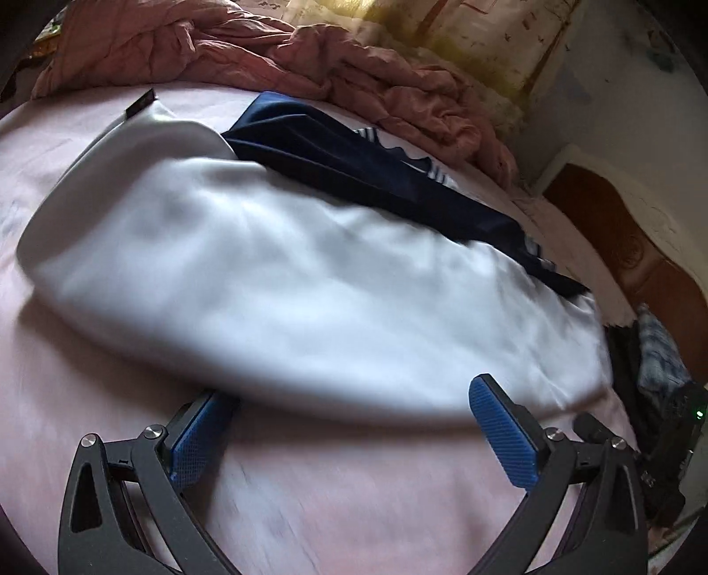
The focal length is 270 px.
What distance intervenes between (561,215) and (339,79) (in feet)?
2.63

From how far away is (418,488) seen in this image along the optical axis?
10.3cm

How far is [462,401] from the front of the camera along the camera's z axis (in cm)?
13.5

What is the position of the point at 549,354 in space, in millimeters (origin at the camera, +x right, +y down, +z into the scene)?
(203, 61, 221)

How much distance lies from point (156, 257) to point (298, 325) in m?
0.07

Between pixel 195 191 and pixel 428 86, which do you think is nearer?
pixel 195 191

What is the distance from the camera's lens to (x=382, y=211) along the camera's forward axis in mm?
220

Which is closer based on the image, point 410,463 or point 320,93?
point 410,463

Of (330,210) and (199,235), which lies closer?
(199,235)

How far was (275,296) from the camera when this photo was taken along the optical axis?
0.403 feet

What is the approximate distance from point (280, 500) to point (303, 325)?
7.8cm

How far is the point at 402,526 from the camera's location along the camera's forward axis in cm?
8.7

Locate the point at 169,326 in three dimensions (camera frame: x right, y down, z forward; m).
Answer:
(-0.068, 0.011, 0.084)

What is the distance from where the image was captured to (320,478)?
0.305 ft

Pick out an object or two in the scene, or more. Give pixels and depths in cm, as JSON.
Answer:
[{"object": "white garment", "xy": [275, 283], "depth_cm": 12.7}, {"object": "bed", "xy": [310, 487], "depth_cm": 8.9}]

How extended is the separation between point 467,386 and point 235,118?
0.42m

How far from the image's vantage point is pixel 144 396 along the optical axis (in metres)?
0.08

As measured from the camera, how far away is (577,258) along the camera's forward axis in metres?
0.59
